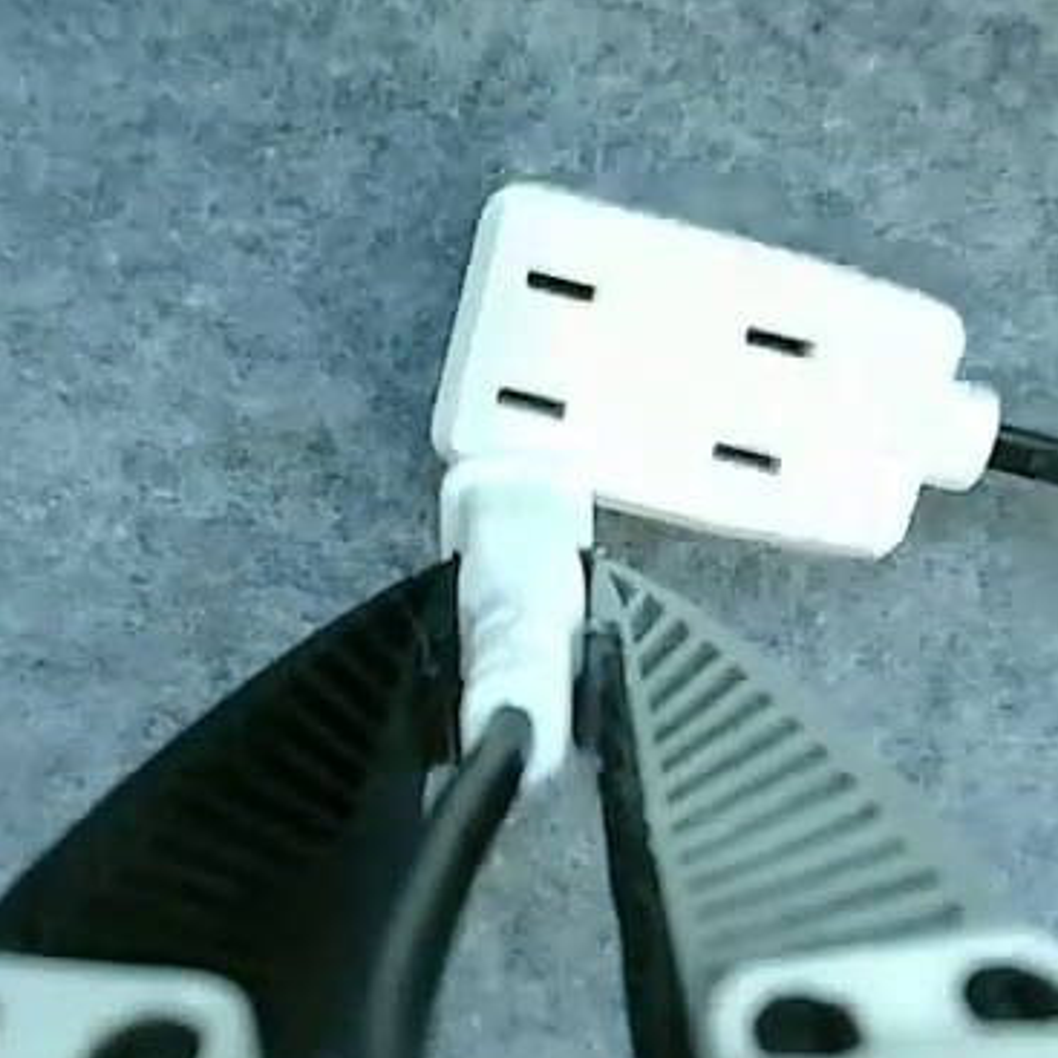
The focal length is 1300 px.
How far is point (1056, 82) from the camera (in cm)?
13.8
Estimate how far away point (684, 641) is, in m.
0.113
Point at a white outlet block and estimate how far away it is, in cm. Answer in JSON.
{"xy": [710, 381], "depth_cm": 13.8}
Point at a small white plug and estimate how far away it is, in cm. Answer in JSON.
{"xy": [517, 578], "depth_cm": 12.4}
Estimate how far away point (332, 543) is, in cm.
15.2
